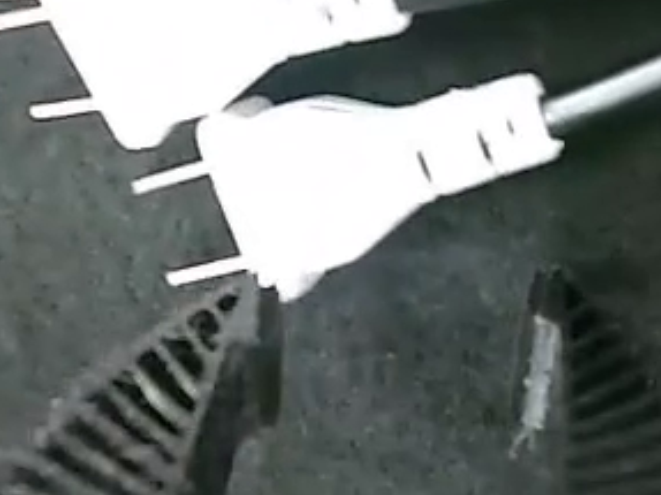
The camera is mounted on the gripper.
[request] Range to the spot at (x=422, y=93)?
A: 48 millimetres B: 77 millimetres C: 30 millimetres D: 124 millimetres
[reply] D
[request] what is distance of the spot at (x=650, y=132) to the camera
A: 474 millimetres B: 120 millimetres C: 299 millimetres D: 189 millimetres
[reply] B
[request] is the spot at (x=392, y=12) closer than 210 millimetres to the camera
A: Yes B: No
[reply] A
